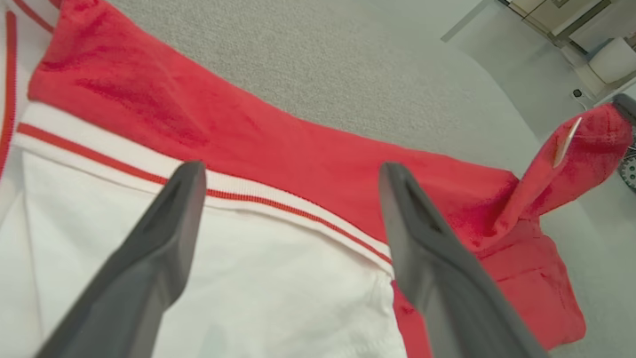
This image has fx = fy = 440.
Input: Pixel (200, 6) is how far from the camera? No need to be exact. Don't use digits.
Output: Twenty-five centimetres.
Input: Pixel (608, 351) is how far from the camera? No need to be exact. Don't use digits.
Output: Forty-three centimetres.
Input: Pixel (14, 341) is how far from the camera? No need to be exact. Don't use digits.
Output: Twelve centimetres.
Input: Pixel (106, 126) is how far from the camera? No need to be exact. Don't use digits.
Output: Fifteen centimetres.
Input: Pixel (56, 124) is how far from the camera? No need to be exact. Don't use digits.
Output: Fourteen centimetres.
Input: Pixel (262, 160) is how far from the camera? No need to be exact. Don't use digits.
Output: Twenty centimetres.
